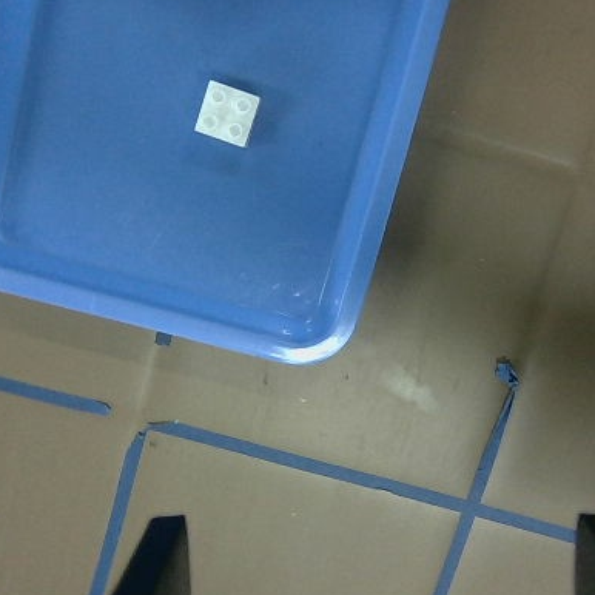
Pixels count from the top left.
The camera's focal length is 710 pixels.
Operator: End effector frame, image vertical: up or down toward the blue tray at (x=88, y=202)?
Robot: up
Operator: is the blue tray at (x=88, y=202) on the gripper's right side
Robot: No
